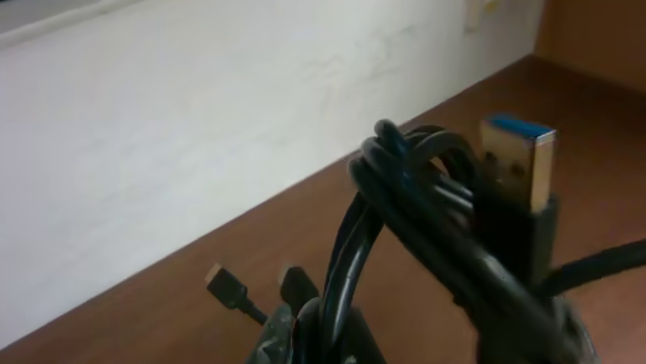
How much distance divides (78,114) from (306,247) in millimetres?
350

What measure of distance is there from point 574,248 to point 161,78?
0.59 m

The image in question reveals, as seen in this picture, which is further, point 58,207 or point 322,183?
point 322,183

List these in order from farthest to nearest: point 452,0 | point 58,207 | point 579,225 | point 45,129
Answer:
point 452,0
point 579,225
point 58,207
point 45,129

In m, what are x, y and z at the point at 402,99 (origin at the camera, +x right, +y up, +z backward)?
(0.153, 0.157, -0.769)

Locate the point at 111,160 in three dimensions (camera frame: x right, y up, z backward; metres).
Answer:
(-0.275, 0.028, -0.523)

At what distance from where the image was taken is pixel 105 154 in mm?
515

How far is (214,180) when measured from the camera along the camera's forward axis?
62.7 centimetres

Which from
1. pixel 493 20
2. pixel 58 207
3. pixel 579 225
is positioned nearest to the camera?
pixel 58 207

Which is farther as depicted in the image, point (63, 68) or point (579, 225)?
point (579, 225)

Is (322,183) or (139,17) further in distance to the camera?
(322,183)

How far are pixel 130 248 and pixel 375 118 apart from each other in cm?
47.0

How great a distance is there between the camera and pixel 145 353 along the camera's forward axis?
1.737ft

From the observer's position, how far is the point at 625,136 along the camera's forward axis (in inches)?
27.06

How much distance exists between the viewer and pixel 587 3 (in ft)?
2.60

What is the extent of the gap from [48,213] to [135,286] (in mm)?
168

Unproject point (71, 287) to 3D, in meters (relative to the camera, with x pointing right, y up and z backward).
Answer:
(-0.368, -0.155, -0.582)

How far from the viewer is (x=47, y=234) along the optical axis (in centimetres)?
52.4

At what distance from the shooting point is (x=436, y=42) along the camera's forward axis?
739mm

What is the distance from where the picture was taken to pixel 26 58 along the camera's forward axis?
421mm

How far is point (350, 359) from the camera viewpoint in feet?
0.23

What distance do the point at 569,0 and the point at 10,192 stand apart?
1.02 metres

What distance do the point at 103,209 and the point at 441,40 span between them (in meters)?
0.63
